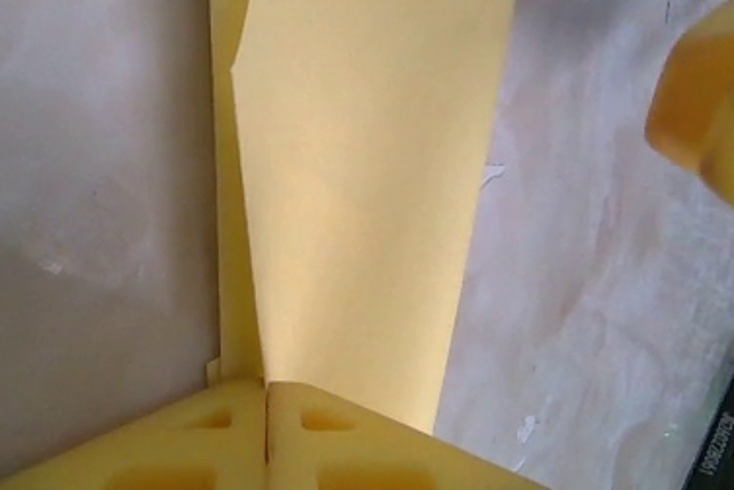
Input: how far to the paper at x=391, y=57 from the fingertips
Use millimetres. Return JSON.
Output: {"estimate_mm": 50}
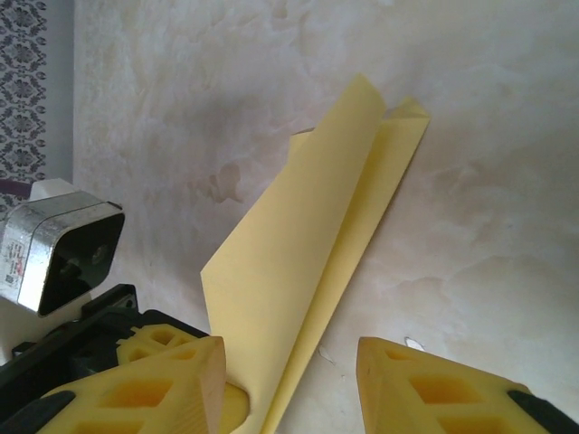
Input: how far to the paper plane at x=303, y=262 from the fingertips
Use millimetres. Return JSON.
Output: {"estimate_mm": 45}
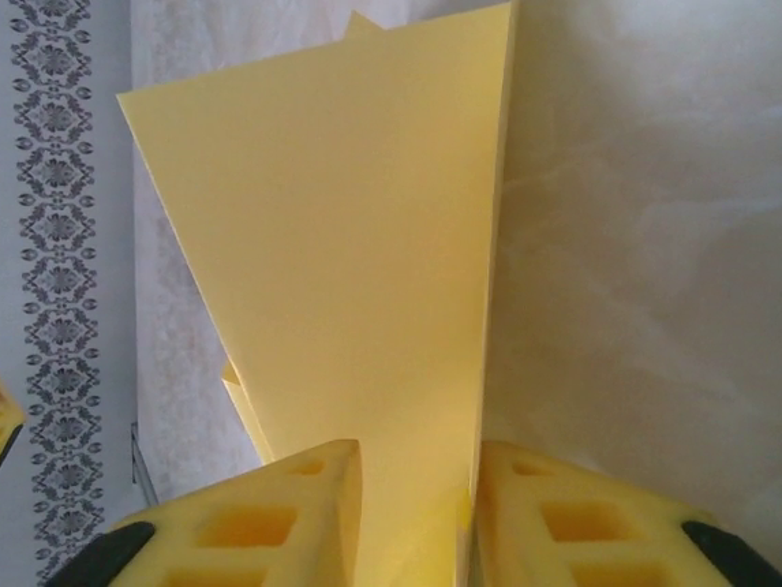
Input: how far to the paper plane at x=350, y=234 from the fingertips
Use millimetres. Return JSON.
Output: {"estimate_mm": 47}
